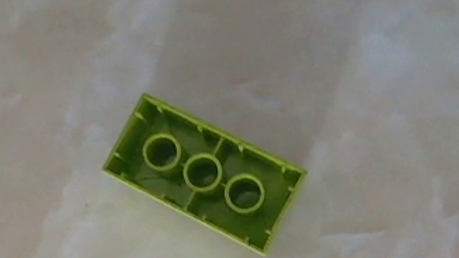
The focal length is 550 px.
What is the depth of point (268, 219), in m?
0.19
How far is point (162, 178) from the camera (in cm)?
19.9
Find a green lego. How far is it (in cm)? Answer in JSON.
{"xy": [191, 166], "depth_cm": 19.0}
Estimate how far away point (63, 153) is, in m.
0.22
